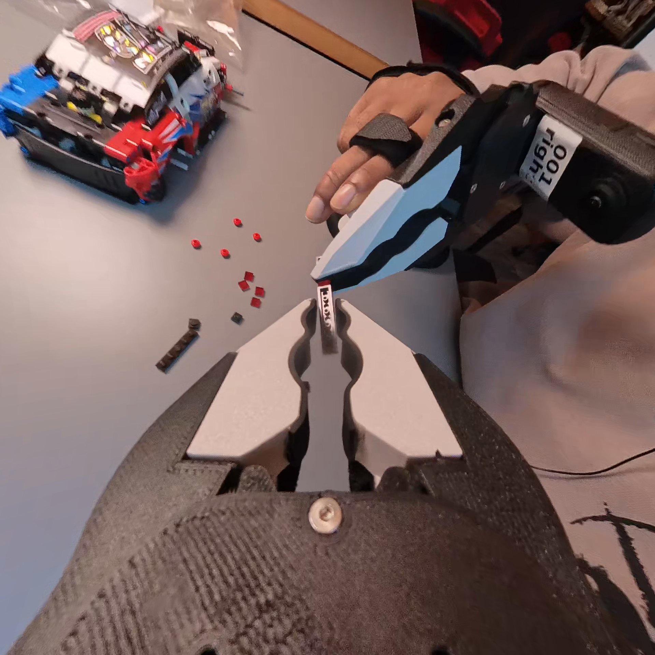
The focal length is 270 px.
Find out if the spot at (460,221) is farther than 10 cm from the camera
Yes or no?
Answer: Yes
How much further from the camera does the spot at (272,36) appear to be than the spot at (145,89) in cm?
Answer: 21.3
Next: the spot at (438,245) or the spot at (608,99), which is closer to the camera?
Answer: spot at (438,245)
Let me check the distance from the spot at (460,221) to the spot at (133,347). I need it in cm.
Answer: 26.4
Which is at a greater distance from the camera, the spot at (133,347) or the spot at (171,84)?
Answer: spot at (171,84)
